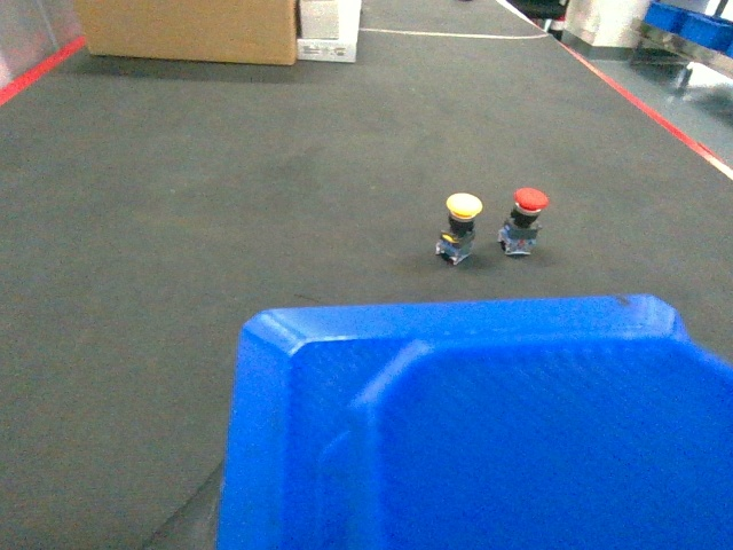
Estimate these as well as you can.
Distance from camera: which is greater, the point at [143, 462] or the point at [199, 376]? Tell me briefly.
That's the point at [199, 376].
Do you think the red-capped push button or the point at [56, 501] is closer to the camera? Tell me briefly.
Should be the point at [56, 501].
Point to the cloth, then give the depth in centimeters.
The camera can't see the cloth from here.
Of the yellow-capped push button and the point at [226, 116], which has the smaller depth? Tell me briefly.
Pretty sure it's the yellow-capped push button.
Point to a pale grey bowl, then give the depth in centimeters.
I can't answer that: there isn't a pale grey bowl in the photo.
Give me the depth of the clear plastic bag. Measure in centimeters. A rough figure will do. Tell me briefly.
This photo doesn't show any clear plastic bag.
